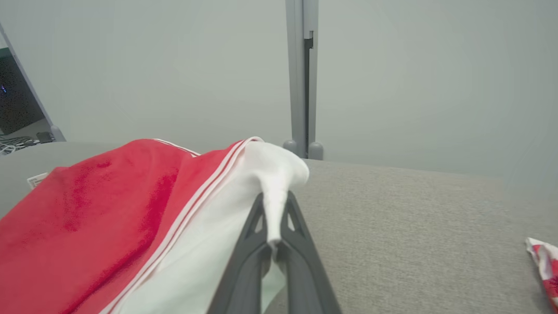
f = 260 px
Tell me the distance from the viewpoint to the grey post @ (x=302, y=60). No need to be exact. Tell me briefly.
It's roughly 62 cm from the lens.
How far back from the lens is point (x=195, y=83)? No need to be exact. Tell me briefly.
It's 72 cm away.
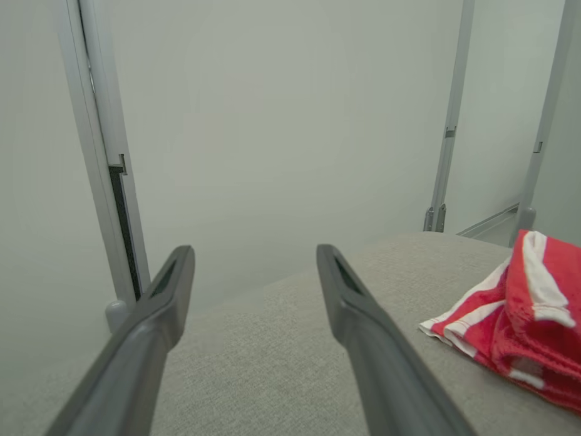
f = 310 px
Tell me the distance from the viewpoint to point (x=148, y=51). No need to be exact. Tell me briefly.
It's roughly 48 cm from the lens.
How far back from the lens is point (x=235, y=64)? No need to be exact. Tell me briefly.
It's 58 cm away.
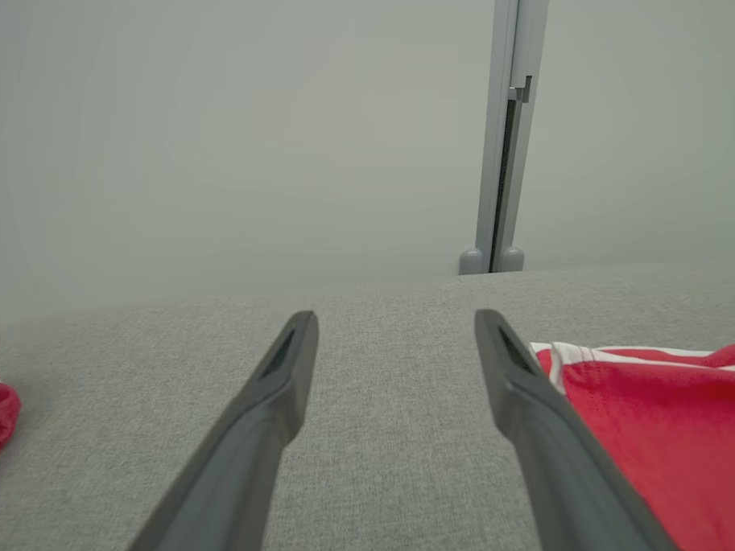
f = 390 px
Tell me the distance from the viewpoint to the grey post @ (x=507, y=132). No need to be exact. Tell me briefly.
It's roughly 60 cm from the lens.
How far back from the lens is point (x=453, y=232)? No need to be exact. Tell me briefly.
It's 67 cm away.
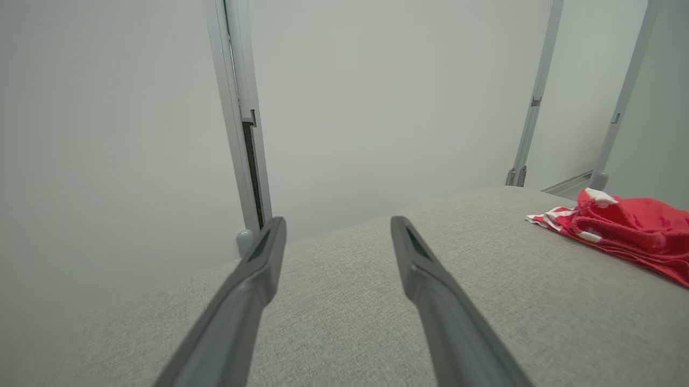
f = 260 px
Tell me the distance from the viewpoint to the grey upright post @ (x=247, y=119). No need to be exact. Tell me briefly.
It's roughly 54 cm from the lens.
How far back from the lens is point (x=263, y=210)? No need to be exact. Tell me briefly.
It's 63 cm away.
